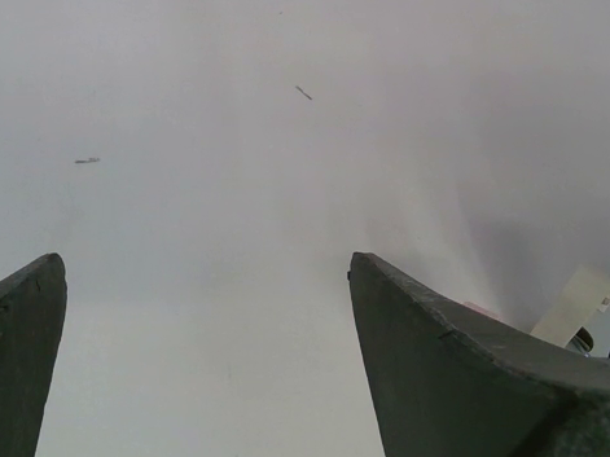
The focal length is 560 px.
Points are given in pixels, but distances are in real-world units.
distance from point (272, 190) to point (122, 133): 9 cm
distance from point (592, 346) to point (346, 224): 15 cm
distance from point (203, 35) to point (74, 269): 16 cm
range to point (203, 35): 33 cm
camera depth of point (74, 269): 26 cm
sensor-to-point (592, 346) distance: 33 cm
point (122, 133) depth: 29 cm
